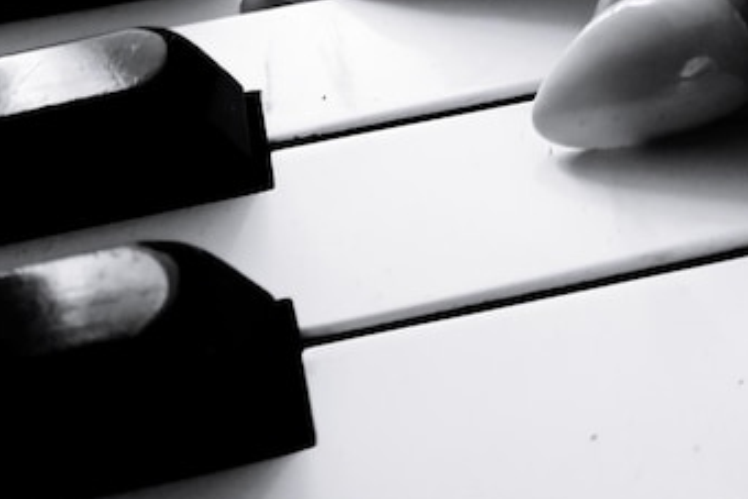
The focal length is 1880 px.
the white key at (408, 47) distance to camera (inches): 7
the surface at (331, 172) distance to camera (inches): 7
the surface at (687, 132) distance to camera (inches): 7
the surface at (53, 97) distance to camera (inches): 7
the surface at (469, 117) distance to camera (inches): 7
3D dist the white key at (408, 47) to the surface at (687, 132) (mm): 31
